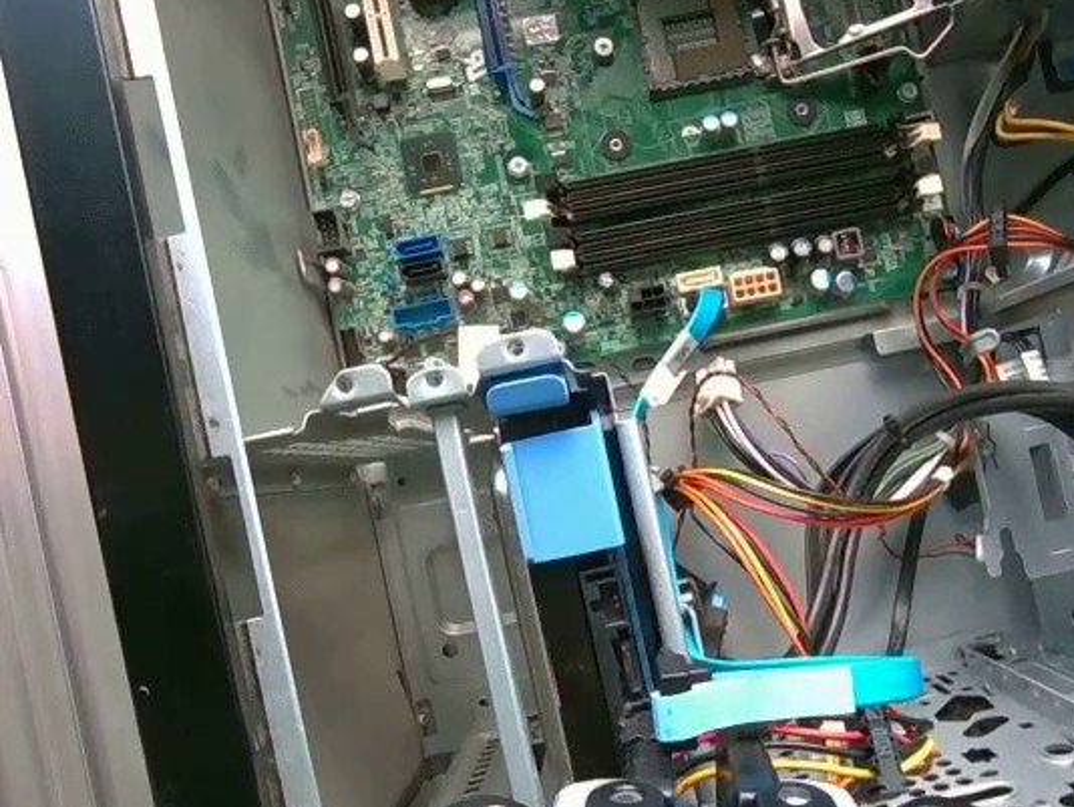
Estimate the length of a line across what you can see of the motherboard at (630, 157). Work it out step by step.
True span: about 23.9 cm
Edge pixels: (300, 157), (930, 157)
Span in the image = 930 - 300 = 630 px
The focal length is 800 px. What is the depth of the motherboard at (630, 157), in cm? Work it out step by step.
Distance from the camera = focal length * true span / span in the image = 800 * 23.9 / 630 = 30.3 cm
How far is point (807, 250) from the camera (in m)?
0.302
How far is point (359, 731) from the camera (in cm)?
24.2
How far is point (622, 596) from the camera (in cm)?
17.1
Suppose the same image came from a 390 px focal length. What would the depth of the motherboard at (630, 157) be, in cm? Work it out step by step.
Distance from the camera = focal length * true span / span in the image = 390 * 23.9 / 630 = 14.8 cm
